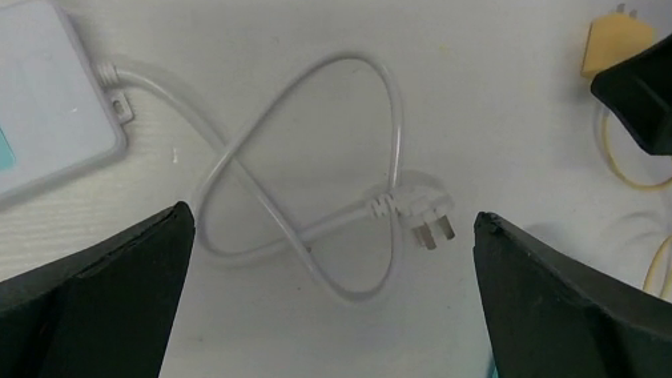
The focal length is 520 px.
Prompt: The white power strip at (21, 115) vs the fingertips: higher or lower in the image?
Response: Higher

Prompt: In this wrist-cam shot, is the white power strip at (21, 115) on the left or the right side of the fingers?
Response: Left

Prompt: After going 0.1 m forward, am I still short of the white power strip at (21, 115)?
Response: No

